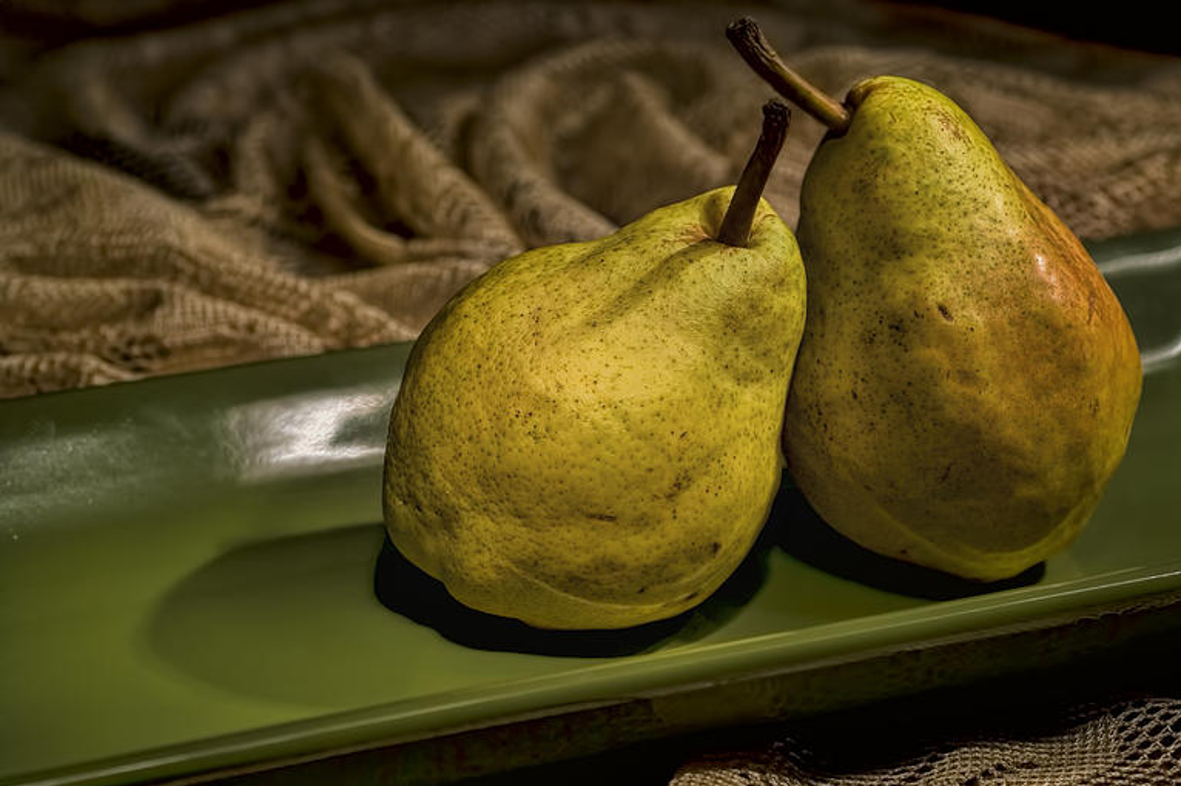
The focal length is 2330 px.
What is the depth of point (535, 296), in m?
0.44
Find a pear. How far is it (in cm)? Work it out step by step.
Location: (945, 339)
Opposite edges: (746, 20), (1019, 571)
Size in the image = √((1019 - 746)² + (571 - 20)²) = 615 px
True size ≈ 11.7 cm
Distance from the camera = focal length · true size / size in the image = 2330 · 11.7 / 615 = 44.3 cm
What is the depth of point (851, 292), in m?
0.45
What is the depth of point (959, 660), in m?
0.43
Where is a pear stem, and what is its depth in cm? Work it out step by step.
Location: (754, 176)
Opposite edges: (730, 244), (782, 104)
Size in the image = √((782 - 730)² + (244 - 104)²) = 149 px
True size ≈ 2.7 cm
Distance from the camera = focal length · true size / size in the image = 2330 · 2.7 / 149 = 42.2 cm
